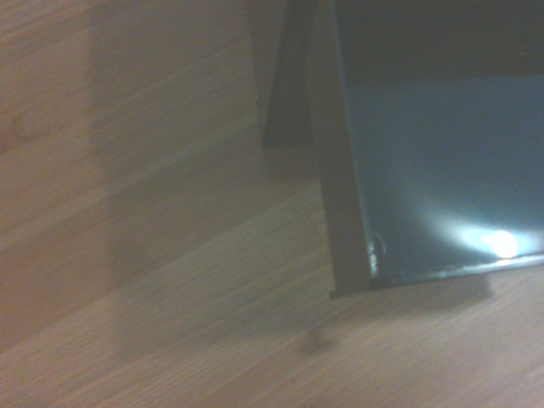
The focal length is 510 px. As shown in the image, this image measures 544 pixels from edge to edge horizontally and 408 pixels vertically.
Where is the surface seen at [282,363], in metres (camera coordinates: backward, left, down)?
(-0.252, -0.006, 0.075)

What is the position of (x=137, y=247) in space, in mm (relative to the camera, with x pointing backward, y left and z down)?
(-263, 67, 19)

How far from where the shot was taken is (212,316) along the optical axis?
256mm

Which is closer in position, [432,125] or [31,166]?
[432,125]

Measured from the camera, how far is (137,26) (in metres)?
0.292

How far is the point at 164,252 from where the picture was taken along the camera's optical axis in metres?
0.263

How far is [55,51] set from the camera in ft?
0.937

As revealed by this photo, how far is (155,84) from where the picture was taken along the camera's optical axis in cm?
28.4

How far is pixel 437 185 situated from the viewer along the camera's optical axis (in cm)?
21.0

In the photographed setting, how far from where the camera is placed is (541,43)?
227mm

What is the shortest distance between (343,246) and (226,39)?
19.7cm

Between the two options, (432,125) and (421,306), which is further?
(421,306)

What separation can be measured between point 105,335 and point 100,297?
1.9 centimetres

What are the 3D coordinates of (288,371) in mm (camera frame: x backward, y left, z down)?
(-252, -9, 79)

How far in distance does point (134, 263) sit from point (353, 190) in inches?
6.63

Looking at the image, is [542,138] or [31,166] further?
[31,166]

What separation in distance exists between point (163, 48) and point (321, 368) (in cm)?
19.2

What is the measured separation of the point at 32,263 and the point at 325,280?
5.77 inches

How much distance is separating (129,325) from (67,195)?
7.5 cm

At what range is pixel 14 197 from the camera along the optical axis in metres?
0.266

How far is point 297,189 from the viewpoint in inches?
10.79
